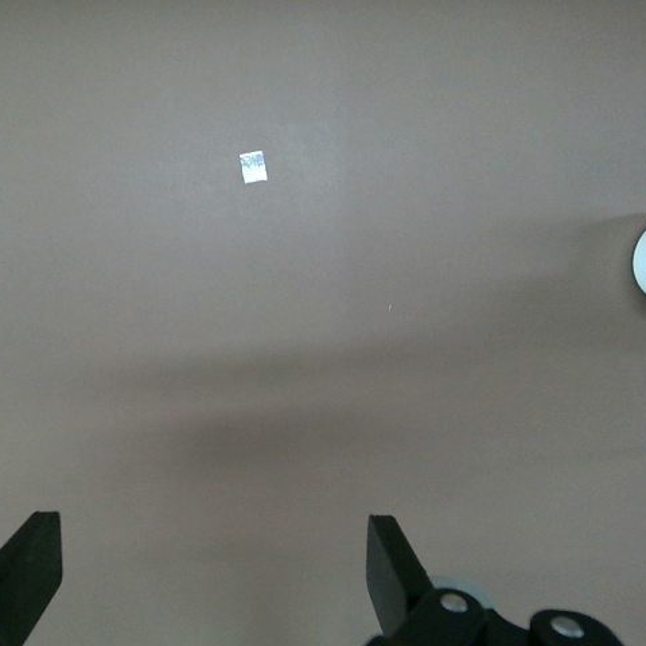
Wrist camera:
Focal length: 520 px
Query: Should the end effector go left or right so it's aligned with the small white label at pixel x=252, y=162?
Result: right
Query: camera image wise should i go up or down to be aiming at the small white label at pixel x=252, y=162
Result: up
Query: At what distance from the camera does the small white label at pixel x=252, y=162 appear (inches)?
Result: 21.3 inches
